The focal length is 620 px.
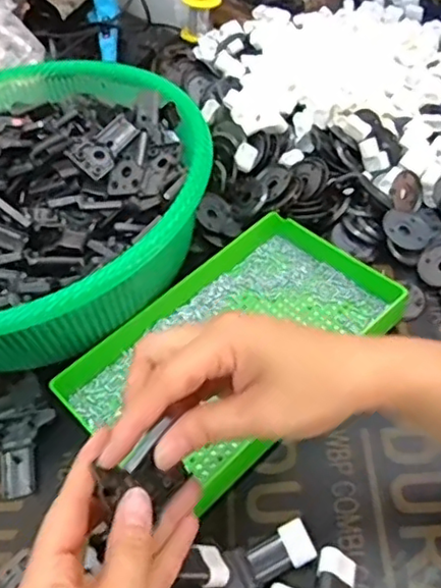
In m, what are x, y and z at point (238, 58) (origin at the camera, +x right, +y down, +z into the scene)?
(0.022, -0.266, 0.685)

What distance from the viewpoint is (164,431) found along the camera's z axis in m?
0.30

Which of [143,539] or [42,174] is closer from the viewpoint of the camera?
[143,539]

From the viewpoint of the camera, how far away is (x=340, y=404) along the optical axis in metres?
0.30

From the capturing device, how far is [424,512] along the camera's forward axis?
1.350 feet

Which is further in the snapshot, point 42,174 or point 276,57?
point 276,57

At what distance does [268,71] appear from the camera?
2.172 feet

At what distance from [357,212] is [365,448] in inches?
8.80

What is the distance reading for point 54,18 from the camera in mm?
866

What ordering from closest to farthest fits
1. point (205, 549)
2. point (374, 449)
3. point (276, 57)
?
point (205, 549) < point (374, 449) < point (276, 57)

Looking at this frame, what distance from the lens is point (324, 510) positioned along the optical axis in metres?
0.42

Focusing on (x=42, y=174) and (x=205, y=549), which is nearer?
(x=205, y=549)

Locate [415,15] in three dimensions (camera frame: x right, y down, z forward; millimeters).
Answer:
(265, -378, 810)

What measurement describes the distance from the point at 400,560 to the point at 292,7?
674 mm

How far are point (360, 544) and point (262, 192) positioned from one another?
1.023 feet

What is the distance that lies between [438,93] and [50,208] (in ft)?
1.49

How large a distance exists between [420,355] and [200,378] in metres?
0.11

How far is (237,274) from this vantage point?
546 millimetres

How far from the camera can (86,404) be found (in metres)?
0.48

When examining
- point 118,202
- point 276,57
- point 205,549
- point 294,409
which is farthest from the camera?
point 276,57

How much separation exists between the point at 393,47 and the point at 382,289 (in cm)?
36.6

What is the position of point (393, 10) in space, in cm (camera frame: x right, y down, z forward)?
(23.8, -38.7, 81.6)

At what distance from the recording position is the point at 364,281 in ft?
1.68
